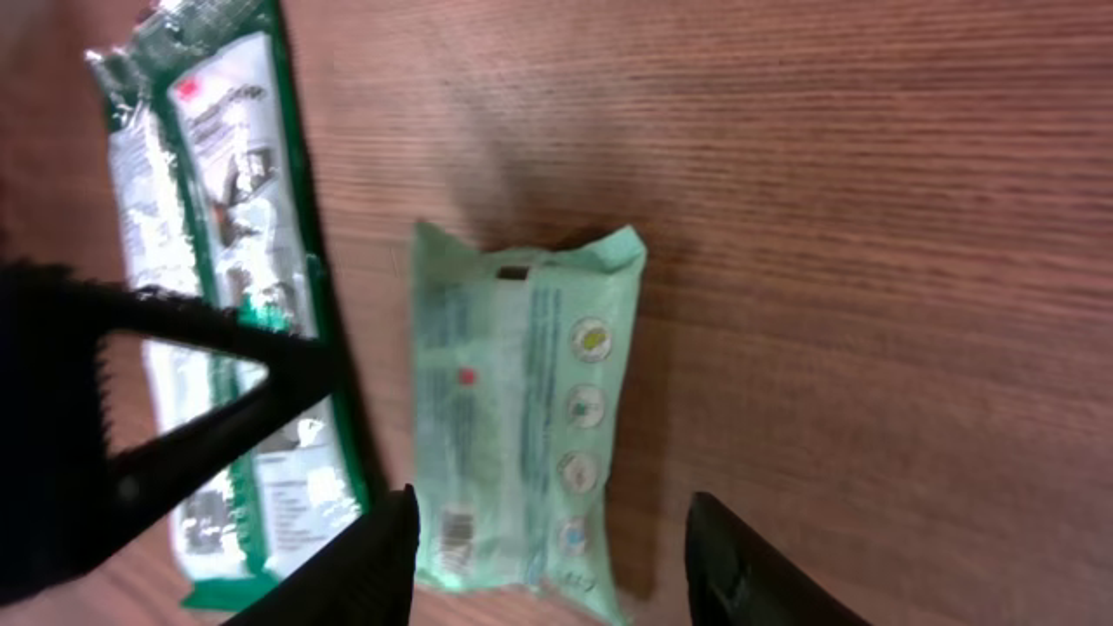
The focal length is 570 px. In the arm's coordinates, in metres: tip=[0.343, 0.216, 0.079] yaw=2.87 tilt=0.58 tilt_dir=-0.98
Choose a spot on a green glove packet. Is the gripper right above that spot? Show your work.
Green glove packet: pixel (524, 312)
Going straight down, the gripper lands at: (681, 407)
Gap right in the image ~ -0.038 m
Gap up in the image ~ 0.030 m
Image right, in the arm's axes = (cos(yaw), sin(yaw)) = (cos(2.87), sin(2.87)) = (-0.963, 0.268)
Image up, in the arm's axes = (-sin(yaw), cos(yaw)) = (-0.268, -0.963)
Move = gap right * image right + gap up * image up = -0.038 * (-0.963, 0.268) + 0.030 * (-0.268, -0.963) = (0.029, -0.039) m
Target = tip + move = (0.343, 0.216) + (0.029, -0.039) = (0.372, 0.177) m
Distance to move = sqrt(0.029**2 + (-0.039)**2) = 0.049 m
Lined up (within 0.02 m)? 0.049 >= 0.02, so no
